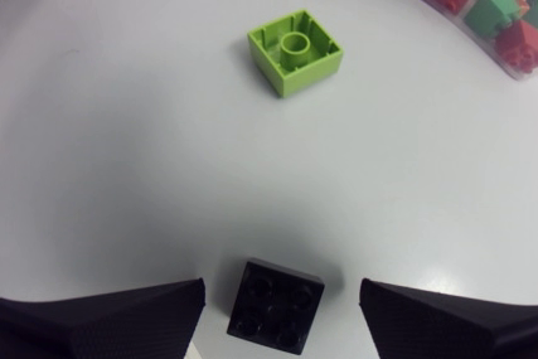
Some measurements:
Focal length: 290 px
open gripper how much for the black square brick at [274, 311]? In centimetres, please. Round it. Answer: Approx. 3cm
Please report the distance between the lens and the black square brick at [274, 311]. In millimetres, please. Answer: Approx. 106mm
